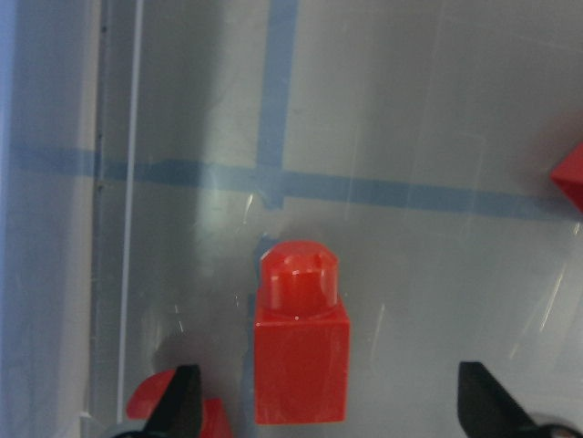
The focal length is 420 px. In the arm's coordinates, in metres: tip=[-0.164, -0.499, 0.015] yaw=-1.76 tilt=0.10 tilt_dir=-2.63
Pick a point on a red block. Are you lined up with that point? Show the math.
Red block: at (301, 366)
Spot straight below the gripper: (326, 372)
Error right in the image ≈ -0.010 m
Error up in the image ≈ 0.017 m
Image right, in the arm's axes = (cos(yaw), sin(yaw)) = (cos(-1.76), sin(-1.76)) = (-0.188, -0.982)
Image up, in the arm's axes = (-sin(yaw), cos(yaw)) = (0.982, -0.188)
Move = error right × image right + error up × image up = -0.010 × (-0.188, -0.982) + 0.017 × (0.982, -0.188) = (0.019, 0.007) m
Goal = tip + move = (-0.164, -0.499) + (0.019, 0.007) = (-0.145, -0.492) m
Distance to move = √(0.019² + 0.007²) = 0.02025 m
Lined up (within 0.02 m)? 0.02025 ≥ 0.02, so no
